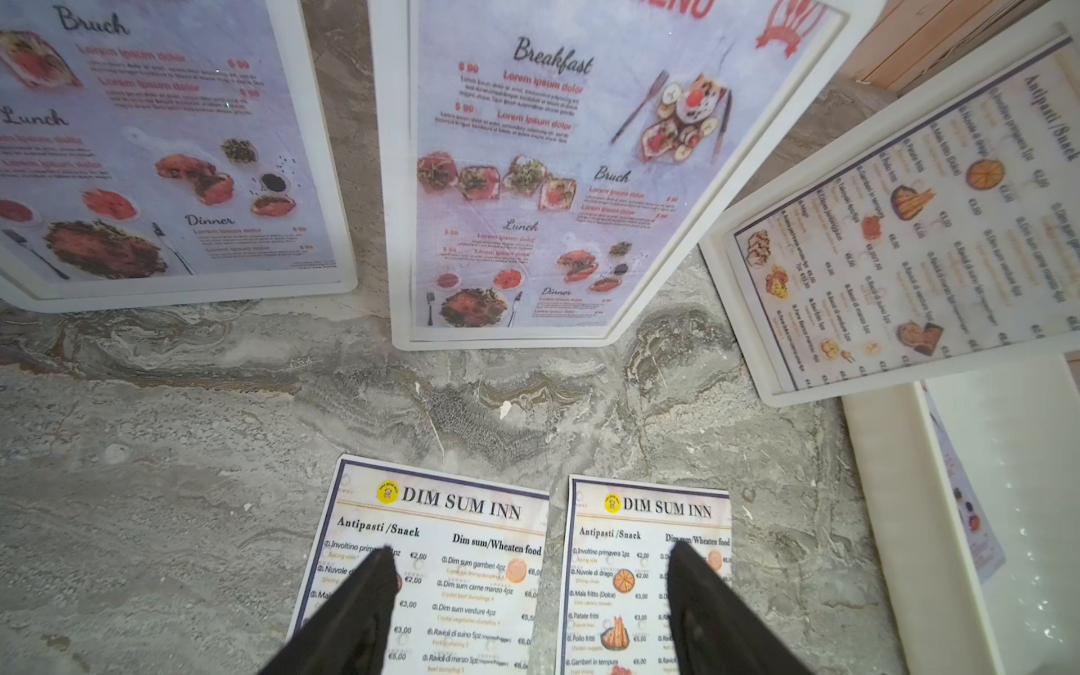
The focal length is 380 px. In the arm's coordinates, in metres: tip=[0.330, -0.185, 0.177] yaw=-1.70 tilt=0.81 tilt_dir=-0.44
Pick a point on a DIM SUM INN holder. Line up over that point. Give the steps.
DIM SUM INN holder: at (845, 24)
Spot straight below the gripper: (455, 502)
Gap right in the image ≈ 0.102 m
Gap up in the image ≈ 0.157 m
Image right, in the arm's axes = (cos(yaw), sin(yaw)) = (cos(-1.70), sin(-1.70)) = (-0.129, -0.992)
Image up, in the arm's axes = (-sin(yaw), cos(yaw)) = (0.992, -0.129)
Move = gap right × image right + gap up × image up = 0.102 × (-0.129, -0.992) + 0.157 × (0.992, -0.129) = (0.143, -0.121) m
Target = tip + move = (0.330, -0.185) + (0.143, -0.121) = (0.473, -0.306) m
Length of the move = √(0.143² + (-0.121)²) = 0.187 m
Lined up to begin with (within 0.02 m)? 0.187 ≥ 0.02, so no
